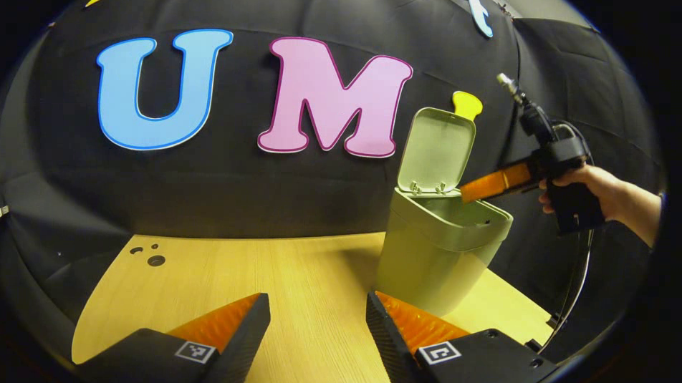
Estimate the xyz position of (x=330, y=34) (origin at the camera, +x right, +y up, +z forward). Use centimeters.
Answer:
(-1.1, 40.0, 40.3)

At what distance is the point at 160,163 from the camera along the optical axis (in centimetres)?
39.6

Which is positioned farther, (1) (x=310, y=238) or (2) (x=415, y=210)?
(1) (x=310, y=238)

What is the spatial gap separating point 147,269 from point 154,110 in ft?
1.432

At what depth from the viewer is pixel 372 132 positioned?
0.553 metres

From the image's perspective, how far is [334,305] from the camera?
44.1 centimetres

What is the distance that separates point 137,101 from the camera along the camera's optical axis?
29.6cm

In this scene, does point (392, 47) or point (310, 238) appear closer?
point (392, 47)

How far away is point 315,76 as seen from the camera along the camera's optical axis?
0.441 metres

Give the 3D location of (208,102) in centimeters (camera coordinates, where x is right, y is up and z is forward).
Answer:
(-26.1, 20.8, 37.5)

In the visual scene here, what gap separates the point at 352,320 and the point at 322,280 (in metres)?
0.142

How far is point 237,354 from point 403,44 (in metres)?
0.693

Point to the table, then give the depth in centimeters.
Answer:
[301, 289], 47.5 centimeters

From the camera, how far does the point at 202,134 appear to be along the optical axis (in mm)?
407

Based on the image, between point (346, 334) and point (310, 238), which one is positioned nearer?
point (346, 334)

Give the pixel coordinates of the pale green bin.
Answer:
(444, 253)

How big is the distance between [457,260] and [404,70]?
512mm

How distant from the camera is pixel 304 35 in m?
0.384

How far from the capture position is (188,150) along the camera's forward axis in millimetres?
410
